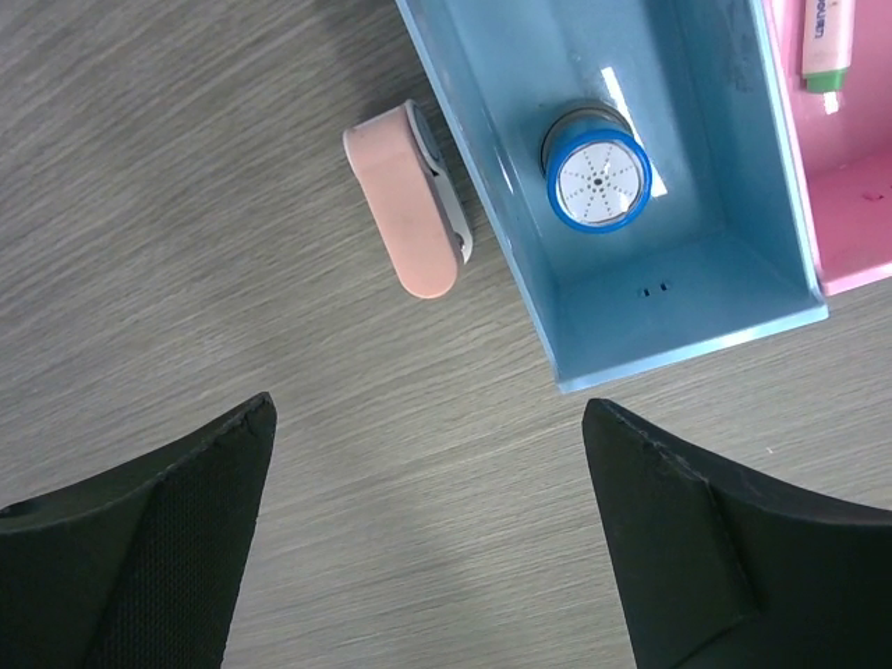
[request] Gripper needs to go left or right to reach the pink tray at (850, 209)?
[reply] My answer: right.
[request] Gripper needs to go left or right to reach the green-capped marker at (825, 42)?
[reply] My answer: right.
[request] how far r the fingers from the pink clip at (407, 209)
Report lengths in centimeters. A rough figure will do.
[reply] Roughly 7 centimeters.
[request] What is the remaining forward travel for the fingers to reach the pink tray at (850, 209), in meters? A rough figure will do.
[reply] 0.06 meters from the fingertips.
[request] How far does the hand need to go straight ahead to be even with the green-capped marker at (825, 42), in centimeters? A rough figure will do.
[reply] Roughly 10 centimeters.
